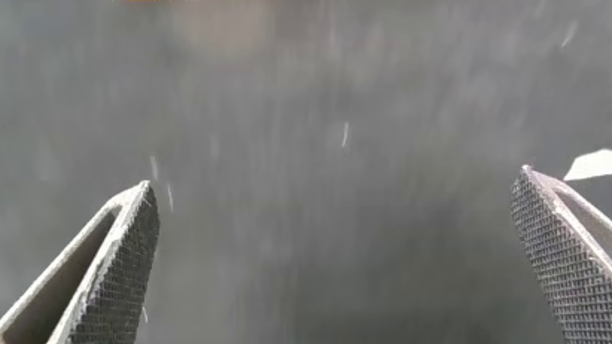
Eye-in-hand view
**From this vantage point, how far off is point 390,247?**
Point 390,247 appears at a camera distance of 27.2 cm.

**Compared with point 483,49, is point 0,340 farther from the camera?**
No.

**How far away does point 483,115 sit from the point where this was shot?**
Point 483,115 sits 32.7 cm from the camera.

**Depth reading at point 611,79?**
Point 611,79 sits 34.4 cm from the camera.

